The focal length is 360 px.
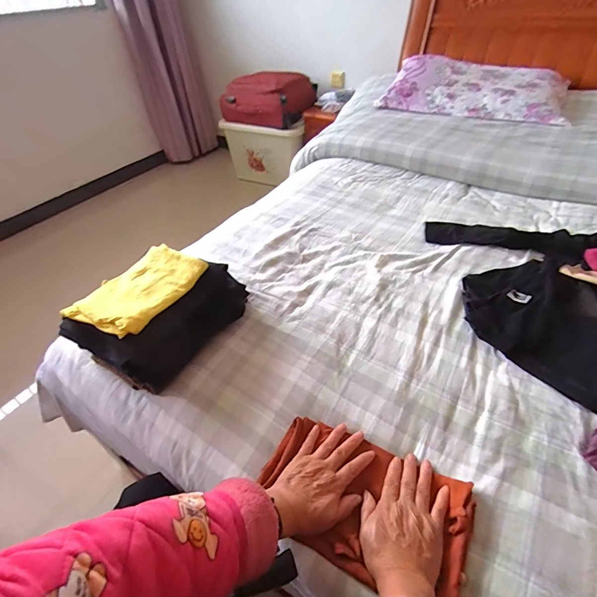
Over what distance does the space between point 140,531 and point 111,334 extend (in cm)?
35.3

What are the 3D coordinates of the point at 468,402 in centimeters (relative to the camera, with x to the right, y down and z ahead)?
(27.1, 16.6, 56.8)

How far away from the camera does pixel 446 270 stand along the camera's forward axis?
834mm

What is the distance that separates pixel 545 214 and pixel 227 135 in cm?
217.5

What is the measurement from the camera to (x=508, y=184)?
1.126 meters

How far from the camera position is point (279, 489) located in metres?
0.481

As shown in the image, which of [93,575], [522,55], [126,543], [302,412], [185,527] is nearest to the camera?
[93,575]

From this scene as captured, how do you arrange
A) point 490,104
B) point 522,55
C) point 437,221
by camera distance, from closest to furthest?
point 437,221 < point 490,104 < point 522,55

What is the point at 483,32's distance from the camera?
5.942 ft

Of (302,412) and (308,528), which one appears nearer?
(308,528)

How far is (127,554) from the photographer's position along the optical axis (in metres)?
0.280

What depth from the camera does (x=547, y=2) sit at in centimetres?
164.6

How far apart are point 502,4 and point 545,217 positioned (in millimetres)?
1427

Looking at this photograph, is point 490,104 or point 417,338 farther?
point 490,104

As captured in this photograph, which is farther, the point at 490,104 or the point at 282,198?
the point at 490,104

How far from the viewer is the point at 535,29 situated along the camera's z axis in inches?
67.77

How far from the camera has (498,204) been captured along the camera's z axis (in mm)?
1078

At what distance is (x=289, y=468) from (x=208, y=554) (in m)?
0.192

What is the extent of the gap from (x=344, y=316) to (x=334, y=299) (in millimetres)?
54

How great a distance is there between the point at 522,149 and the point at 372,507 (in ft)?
4.206

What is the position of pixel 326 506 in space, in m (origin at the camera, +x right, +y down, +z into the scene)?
(0.037, 0.271, 0.464)

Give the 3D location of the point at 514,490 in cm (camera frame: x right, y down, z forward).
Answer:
(28.5, 25.3, 47.0)

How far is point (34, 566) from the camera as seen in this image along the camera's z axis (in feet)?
0.795
